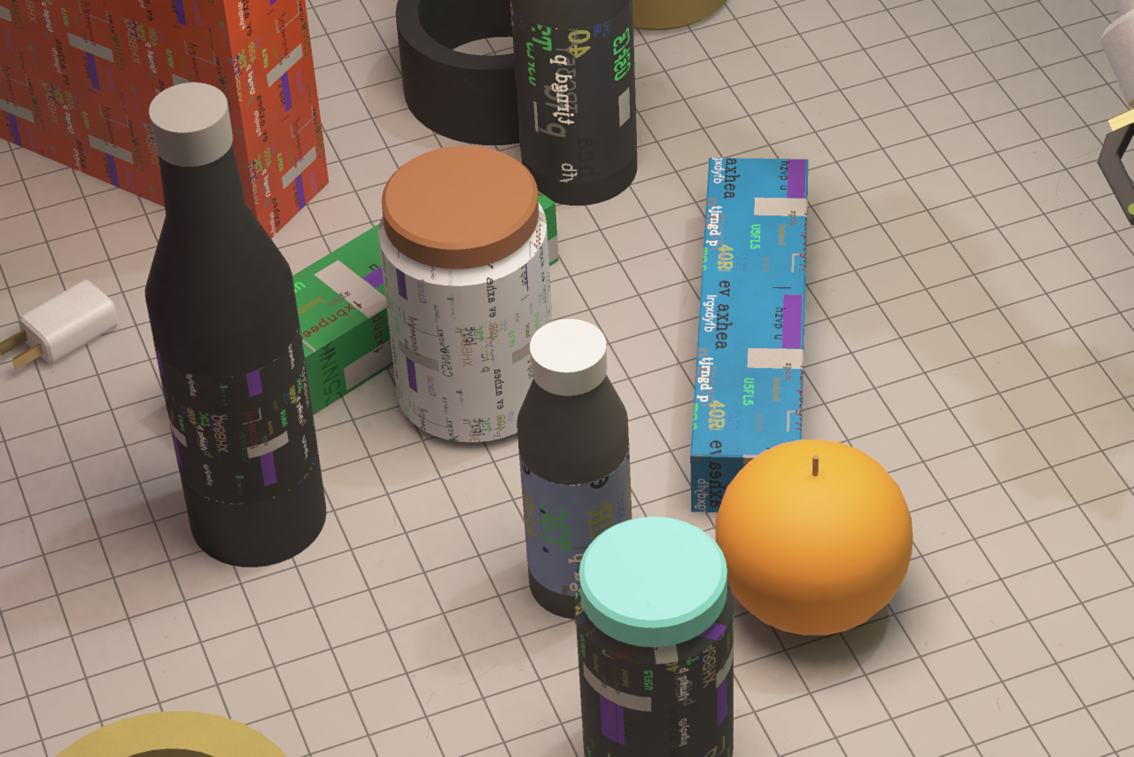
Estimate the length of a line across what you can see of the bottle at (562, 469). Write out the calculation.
Real size ≈ 4.4 cm
Edge pixels: (520, 472), (629, 465)
Size in pixels = √((629 - 520)² + (472 - 465)²) = 109 px
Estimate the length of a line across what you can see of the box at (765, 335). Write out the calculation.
Real size ≈ 4.7 cm
Edge pixels: (698, 333), (804, 337)
Size in pixels = √((804 - 698)² + (337 - 333)²) = 106 px
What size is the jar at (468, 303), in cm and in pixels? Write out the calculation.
Real size ≈ 13.2 cm
Edge pixels: (454, 147), (481, 441)
Size in pixels = √((481 - 454)² + (441 - 147)²) = 295 px
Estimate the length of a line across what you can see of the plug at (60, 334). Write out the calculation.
Real size ≈ 2.6 cm
Edge pixels: (42, 304), (70, 352)
Size in pixels = √((70 - 42)² + (352 - 304)²) = 56 px
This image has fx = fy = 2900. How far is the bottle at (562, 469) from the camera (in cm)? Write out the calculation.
Depth = focal length × real size / size in pixels = 2900 × 4.4 / 109 = 117.1 cm
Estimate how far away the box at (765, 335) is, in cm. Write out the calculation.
Depth = focal length × real size / size in pixels = 2900 × 4.7 / 106 = 128.6 cm
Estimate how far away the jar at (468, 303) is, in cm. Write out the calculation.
Depth = focal length × real size / size in pixels = 2900 × 13.2 / 295 = 129.8 cm
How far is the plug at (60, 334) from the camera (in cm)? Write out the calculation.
Depth = focal length × real size / size in pixels = 2900 × 2.6 / 56 = 134.6 cm
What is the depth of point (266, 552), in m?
1.246
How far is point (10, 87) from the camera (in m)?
1.430
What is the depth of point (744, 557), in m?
1.174
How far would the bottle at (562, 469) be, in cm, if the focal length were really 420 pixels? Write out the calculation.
Depth = focal length × real size / size in pixels = 420 × 4.4 / 109 = 17.0 cm
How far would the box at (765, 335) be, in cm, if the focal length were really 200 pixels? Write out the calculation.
Depth = focal length × real size / size in pixels = 200 × 4.7 / 106 = 8.9 cm
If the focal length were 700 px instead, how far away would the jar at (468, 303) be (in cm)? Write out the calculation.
Depth = focal length × real size / size in pixels = 700 × 13.2 / 295 = 31.3 cm
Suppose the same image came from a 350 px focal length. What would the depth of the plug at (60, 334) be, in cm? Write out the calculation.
Depth = focal length × real size / size in pixels = 350 × 2.6 / 56 = 16.2 cm
